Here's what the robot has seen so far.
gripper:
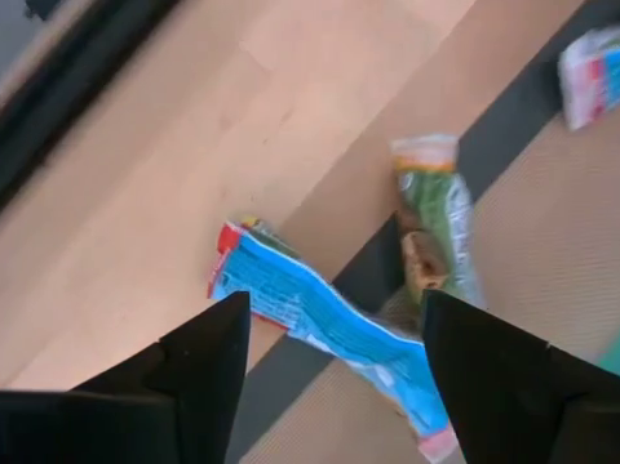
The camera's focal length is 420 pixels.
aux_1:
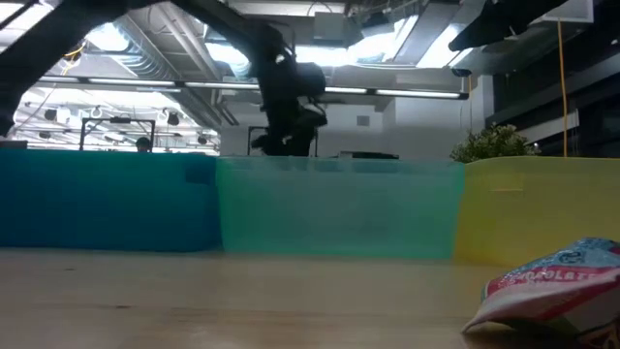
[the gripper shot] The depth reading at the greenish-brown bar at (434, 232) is 18 centimetres.
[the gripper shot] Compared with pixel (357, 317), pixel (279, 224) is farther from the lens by 3 centimetres.
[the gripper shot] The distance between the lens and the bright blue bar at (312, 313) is 18 centimetres.
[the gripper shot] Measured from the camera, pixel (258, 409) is 20 centimetres away.
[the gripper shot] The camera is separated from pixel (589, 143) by 21 centimetres.
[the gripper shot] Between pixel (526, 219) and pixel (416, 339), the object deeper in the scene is pixel (526, 219).
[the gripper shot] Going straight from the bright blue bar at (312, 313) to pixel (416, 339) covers 4 centimetres.
